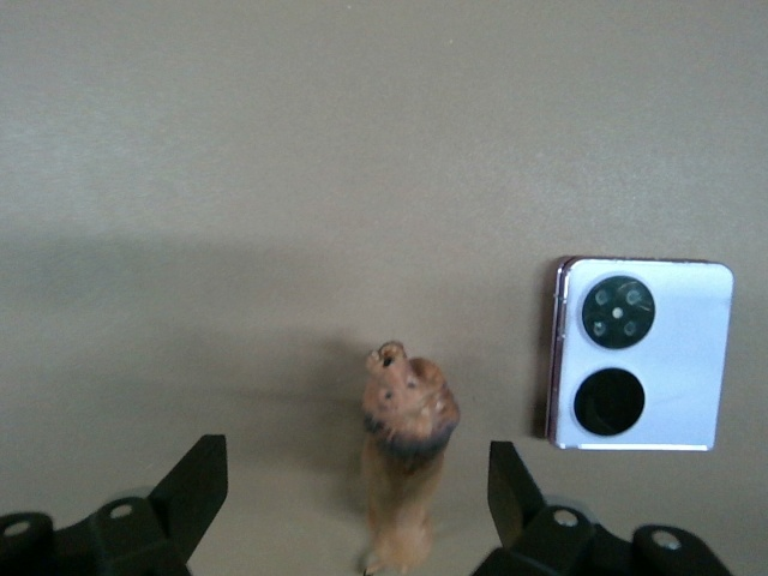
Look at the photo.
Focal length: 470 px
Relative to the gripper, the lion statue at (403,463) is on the right.
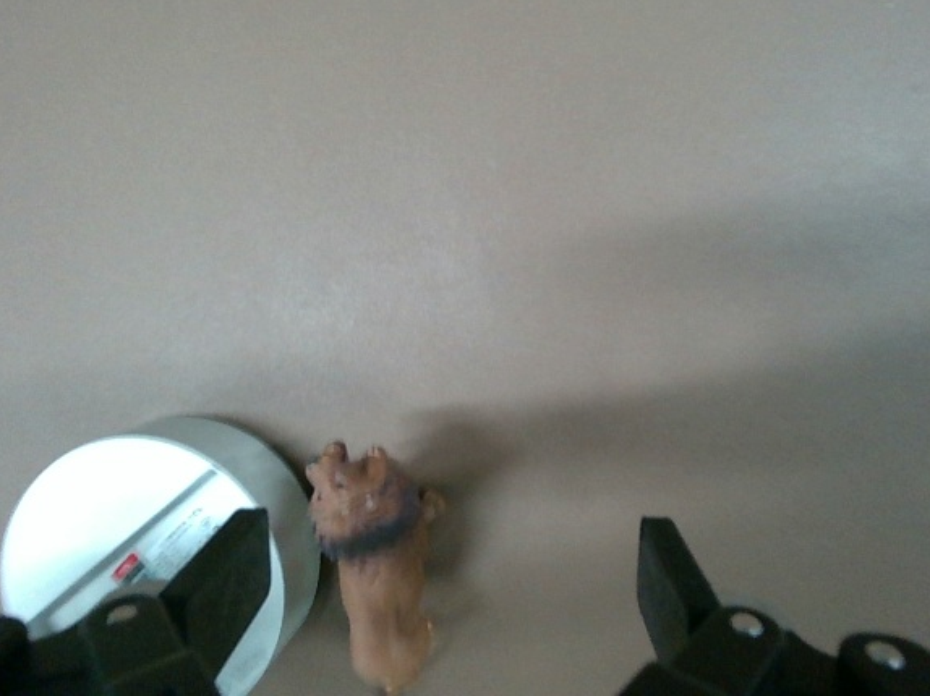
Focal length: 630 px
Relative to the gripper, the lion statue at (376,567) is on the left.
